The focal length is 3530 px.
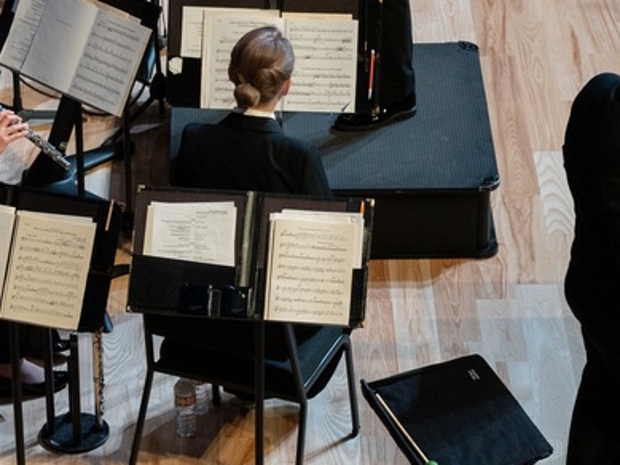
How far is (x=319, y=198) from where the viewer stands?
8.07 meters

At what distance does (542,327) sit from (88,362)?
1.37m

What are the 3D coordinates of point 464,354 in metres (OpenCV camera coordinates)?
(0.46, 0.36, 10.47)

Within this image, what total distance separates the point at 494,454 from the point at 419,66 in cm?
414

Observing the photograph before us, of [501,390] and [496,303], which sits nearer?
[501,390]

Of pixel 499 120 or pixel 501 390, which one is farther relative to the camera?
pixel 499 120

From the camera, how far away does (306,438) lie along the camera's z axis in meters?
9.99

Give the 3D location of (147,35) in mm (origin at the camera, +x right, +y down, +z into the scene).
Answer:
(-444, -537, 9633)

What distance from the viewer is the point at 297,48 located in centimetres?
968

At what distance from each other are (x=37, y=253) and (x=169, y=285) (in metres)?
0.32

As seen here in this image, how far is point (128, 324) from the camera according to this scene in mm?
10786

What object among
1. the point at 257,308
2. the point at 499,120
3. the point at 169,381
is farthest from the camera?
the point at 499,120

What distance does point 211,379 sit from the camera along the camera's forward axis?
9056mm

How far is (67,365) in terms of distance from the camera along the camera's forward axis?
10296 mm

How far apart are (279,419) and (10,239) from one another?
2052mm

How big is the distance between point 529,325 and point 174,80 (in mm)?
1441

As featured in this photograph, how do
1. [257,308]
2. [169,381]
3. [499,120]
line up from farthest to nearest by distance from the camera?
[499,120]
[169,381]
[257,308]

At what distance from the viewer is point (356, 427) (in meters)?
10.0

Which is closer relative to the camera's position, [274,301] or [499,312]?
[274,301]

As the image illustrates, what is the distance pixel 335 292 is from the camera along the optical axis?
8.02 metres

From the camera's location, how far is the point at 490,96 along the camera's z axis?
41.0ft

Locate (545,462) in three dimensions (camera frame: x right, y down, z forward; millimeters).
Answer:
(650, 634, 9766)

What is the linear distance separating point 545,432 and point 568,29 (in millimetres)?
3453
